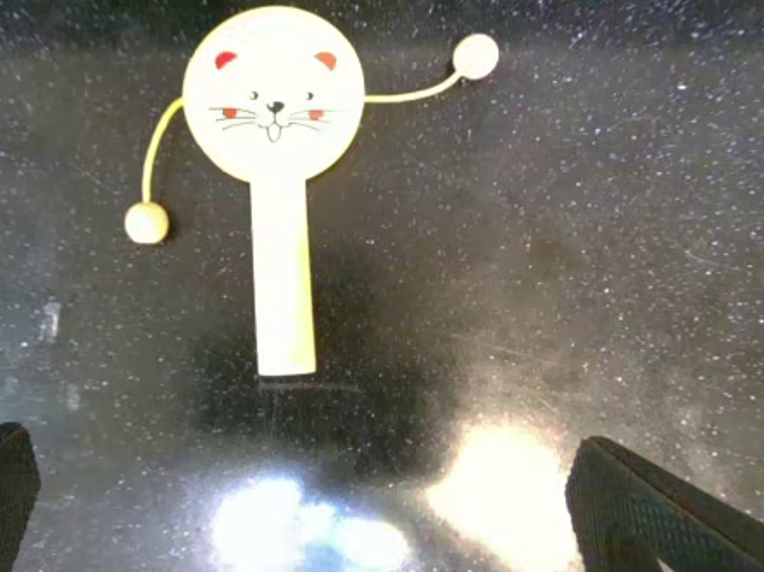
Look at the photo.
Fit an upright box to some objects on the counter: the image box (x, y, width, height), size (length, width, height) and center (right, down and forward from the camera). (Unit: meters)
1. white rattle drum toy: [124, 7, 374, 369]; [0.105, 0.071, 0.015]; [-0.025, -0.036, 0.153] m

